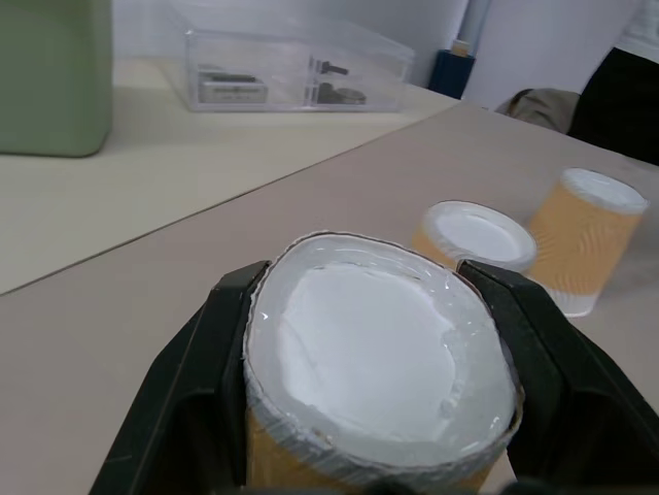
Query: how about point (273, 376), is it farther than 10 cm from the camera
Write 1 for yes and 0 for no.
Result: 0
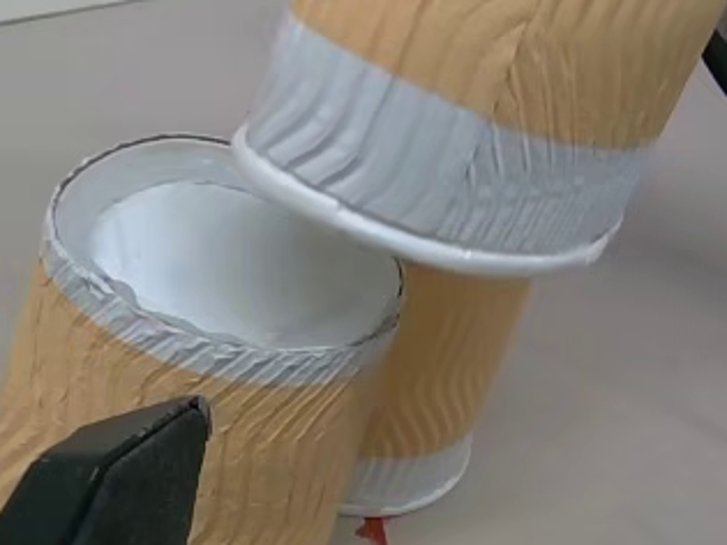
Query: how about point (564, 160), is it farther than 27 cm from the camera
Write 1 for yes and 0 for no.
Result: 0
